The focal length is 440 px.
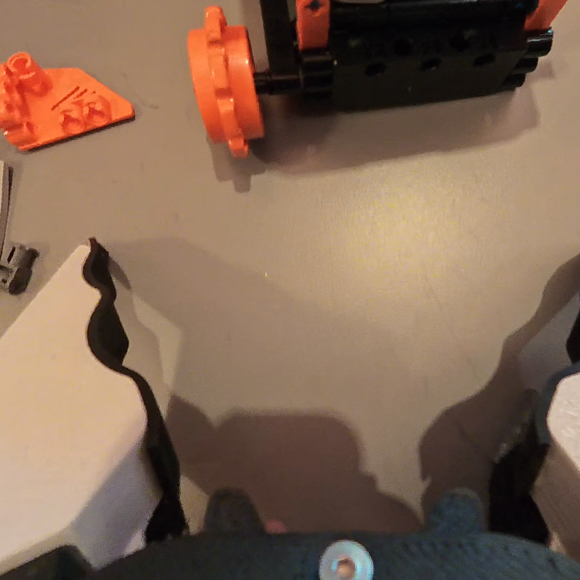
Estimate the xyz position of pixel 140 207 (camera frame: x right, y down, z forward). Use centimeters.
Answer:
(-4.7, -2.8, 14.9)

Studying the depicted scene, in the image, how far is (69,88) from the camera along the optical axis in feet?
0.500

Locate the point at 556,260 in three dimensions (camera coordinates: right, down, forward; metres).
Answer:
(0.085, -0.010, 0.128)

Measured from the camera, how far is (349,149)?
0.463 ft

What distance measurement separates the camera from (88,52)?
157 millimetres

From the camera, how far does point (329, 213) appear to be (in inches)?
5.51

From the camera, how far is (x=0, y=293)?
152mm

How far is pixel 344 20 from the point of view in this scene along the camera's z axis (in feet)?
0.366

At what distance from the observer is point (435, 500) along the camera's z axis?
0.417 feet

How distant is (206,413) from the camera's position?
0.139 metres

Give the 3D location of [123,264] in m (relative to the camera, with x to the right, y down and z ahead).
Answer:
(-0.051, -0.009, 0.148)

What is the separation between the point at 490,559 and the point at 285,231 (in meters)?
0.108

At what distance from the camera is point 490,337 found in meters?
0.129
